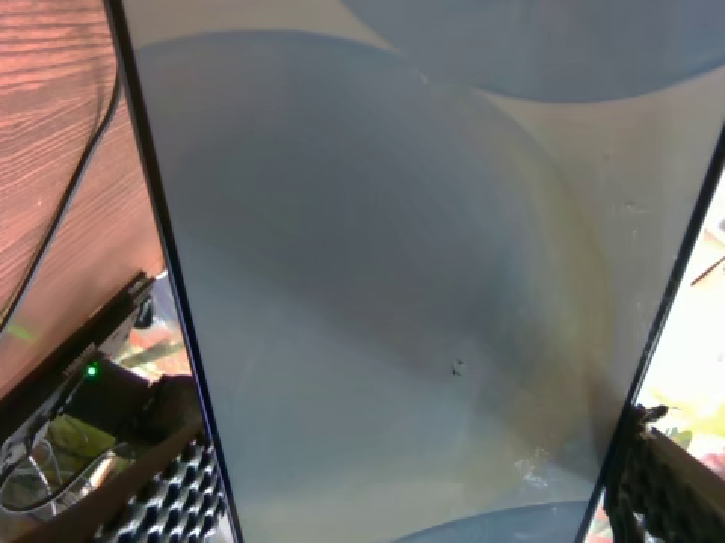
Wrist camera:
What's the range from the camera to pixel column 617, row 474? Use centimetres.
It's roughly 8.6 centimetres from the lens.

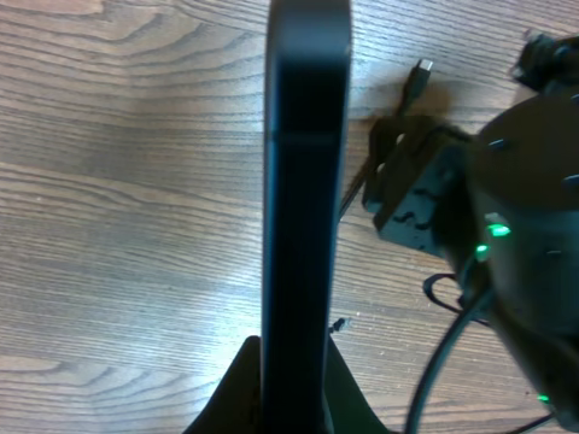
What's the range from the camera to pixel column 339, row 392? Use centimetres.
It's roughly 6.5 centimetres from the lens.

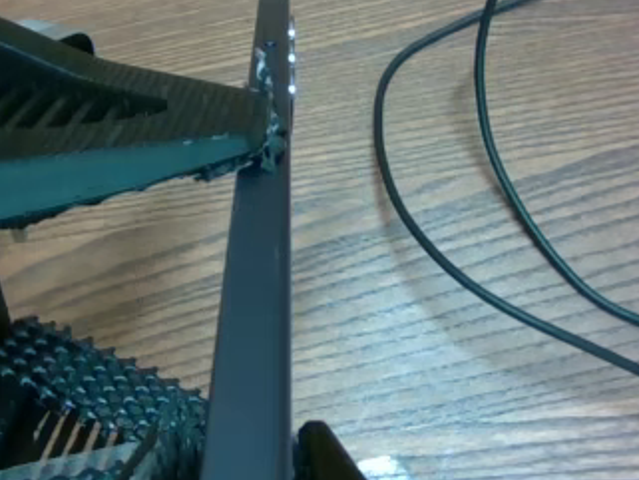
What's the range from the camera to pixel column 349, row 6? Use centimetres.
It's roughly 38.4 centimetres from the lens.

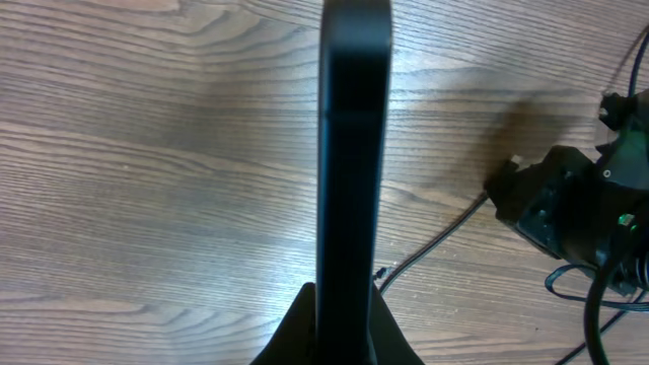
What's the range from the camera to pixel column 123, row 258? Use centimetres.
It's roughly 31.3 centimetres from the lens.

